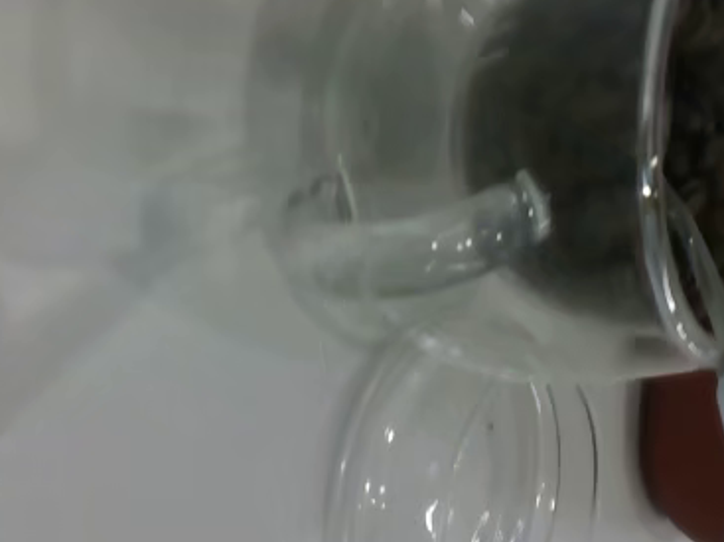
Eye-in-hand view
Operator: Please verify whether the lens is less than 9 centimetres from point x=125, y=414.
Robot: No.
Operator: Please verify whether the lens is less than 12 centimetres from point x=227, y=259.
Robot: No.
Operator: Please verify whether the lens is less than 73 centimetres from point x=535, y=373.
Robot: Yes.
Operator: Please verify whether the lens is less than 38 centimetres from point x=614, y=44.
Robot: Yes.
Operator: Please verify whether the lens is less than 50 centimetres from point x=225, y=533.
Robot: Yes.
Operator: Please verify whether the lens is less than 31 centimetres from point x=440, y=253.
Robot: Yes.
